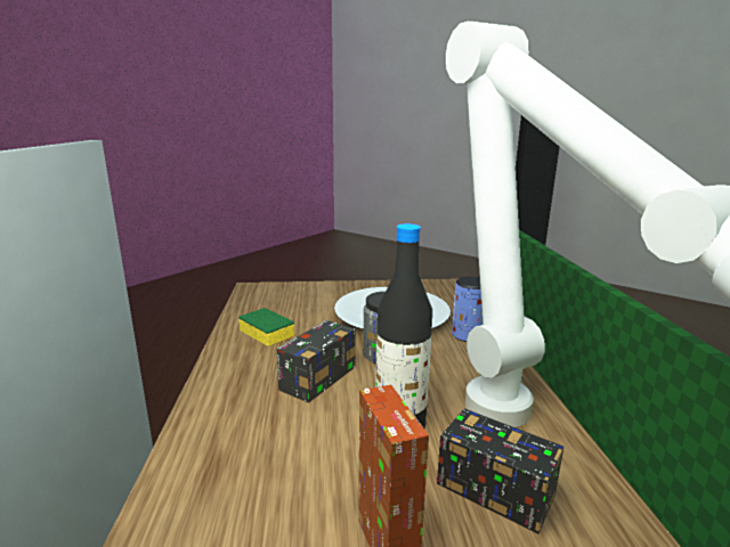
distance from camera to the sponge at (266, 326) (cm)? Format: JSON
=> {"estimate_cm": 93.2}
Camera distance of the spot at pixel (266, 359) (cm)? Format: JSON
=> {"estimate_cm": 87.4}
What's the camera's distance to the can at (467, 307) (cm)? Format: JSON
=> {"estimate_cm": 92.2}
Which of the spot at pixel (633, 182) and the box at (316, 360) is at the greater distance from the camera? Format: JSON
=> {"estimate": "box at (316, 360)"}
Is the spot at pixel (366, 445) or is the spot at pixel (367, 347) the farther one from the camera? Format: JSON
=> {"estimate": "spot at pixel (367, 347)"}
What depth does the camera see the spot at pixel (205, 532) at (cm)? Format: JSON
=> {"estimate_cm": 51.4}
